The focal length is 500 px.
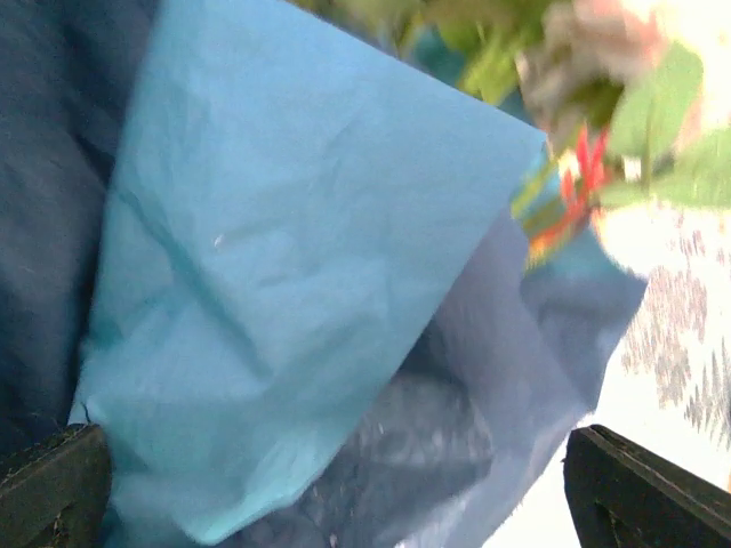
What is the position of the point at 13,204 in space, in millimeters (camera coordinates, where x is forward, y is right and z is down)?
(119, -90, -18)

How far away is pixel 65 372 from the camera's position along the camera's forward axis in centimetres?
12.5

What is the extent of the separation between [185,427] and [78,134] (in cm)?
8.8

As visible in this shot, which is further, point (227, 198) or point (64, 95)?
point (64, 95)

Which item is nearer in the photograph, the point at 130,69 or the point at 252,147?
the point at 252,147

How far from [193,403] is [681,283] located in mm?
375

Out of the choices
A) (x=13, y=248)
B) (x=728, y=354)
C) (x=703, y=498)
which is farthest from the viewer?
(x=728, y=354)

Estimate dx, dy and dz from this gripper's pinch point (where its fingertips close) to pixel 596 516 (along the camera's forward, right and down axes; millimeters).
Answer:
(-8, 45, 7)

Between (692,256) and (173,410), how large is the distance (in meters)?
0.395

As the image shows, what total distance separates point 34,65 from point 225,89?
0.071 meters

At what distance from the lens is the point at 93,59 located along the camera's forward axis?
129 mm

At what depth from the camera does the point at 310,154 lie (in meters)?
0.092

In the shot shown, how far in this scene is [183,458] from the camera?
93mm

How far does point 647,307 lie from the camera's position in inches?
13.25

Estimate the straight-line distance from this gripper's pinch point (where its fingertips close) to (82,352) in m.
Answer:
0.075

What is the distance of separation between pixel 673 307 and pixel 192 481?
36.4cm

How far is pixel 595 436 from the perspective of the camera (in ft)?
0.290

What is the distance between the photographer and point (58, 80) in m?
0.125

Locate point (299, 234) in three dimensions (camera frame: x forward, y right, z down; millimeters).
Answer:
(94, -13, -8)

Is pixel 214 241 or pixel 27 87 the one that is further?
pixel 27 87

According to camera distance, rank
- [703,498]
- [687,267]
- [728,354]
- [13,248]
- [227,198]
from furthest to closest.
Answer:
[728,354]
[687,267]
[13,248]
[227,198]
[703,498]

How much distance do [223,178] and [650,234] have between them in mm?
322

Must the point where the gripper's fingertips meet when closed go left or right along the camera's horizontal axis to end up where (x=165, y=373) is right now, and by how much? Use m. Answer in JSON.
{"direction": "left", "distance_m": 0.033}

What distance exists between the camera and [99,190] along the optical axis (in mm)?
131

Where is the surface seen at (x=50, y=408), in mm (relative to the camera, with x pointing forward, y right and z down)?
(125, -84, 36)

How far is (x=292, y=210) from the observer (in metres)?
0.093

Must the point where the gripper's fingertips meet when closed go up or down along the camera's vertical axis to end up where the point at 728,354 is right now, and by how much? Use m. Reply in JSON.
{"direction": "down", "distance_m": 0.032}
